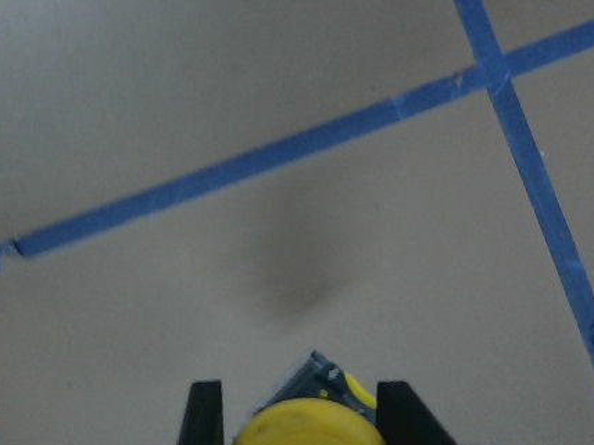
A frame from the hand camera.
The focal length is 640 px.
Estimate the camera's range to the spot at <315, 215>.
A. 64.5 centimetres
B. 25.1 centimetres
C. 40.2 centimetres
B
how far is the spot at <583, 90> from the spot at <415, 185> in real life
A. 13.4 centimetres
B. 4.1 centimetres
C. 24.2 centimetres
D. 7.4 centimetres
D
Next, the distance between the spot at <315, 215> and the spot at <165, 226>.
A. 5.9 centimetres
B. 25.6 centimetres
C. 2.8 centimetres
D. 12.2 centimetres
A
